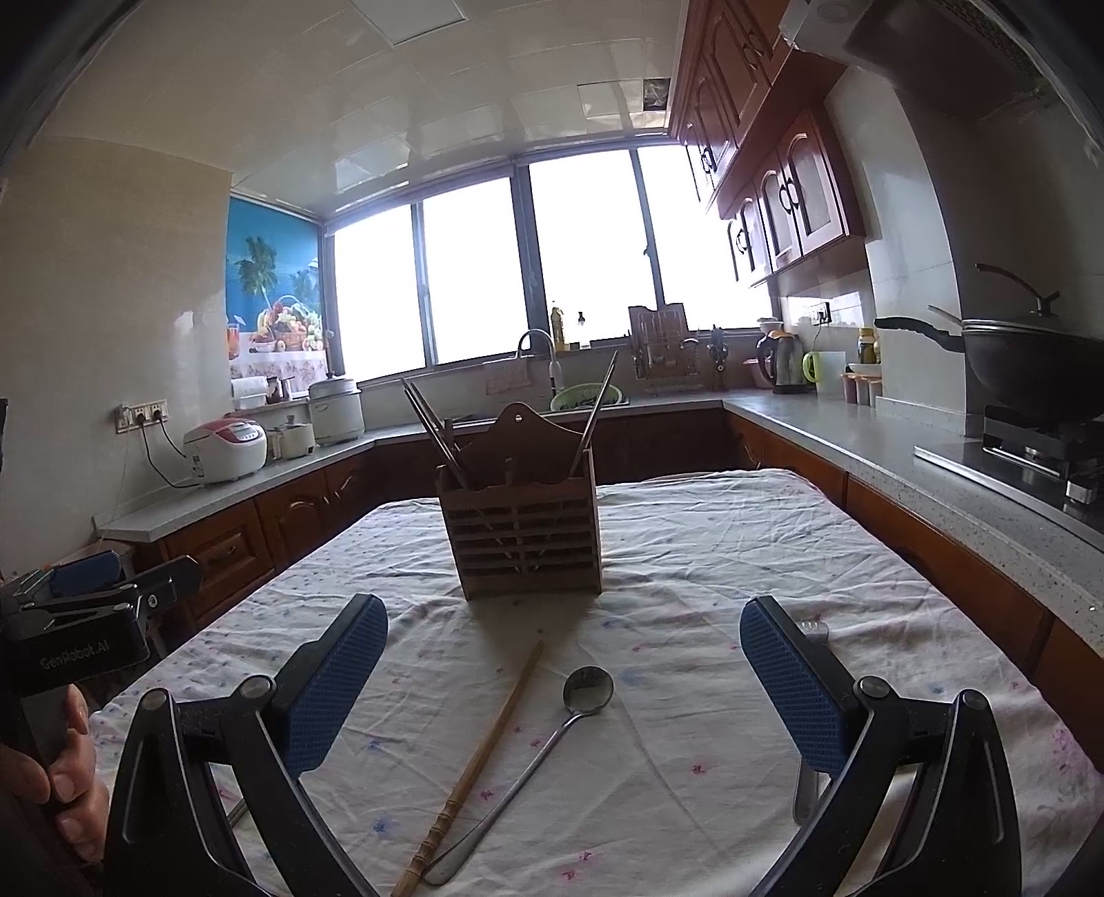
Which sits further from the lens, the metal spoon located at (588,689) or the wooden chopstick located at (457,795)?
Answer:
The metal spoon is the farther one.
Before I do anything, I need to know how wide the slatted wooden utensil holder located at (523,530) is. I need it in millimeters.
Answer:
Just about 143 millimeters.
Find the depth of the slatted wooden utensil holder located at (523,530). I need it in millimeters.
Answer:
I'd estimate 386 millimeters.
